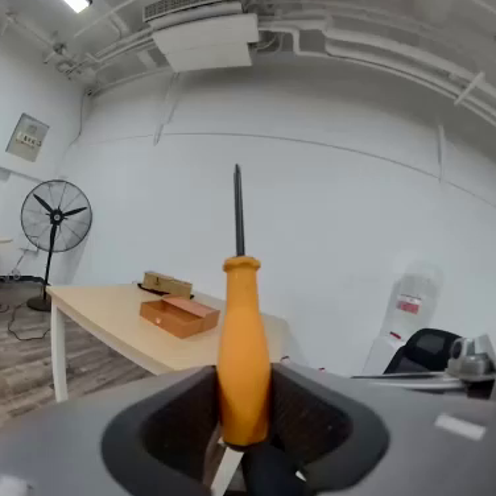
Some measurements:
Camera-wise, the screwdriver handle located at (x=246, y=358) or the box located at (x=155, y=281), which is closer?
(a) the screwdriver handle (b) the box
a
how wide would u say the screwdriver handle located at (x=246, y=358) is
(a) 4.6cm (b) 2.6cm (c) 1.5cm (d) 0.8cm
b
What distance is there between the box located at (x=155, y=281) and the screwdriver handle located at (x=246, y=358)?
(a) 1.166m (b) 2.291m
a
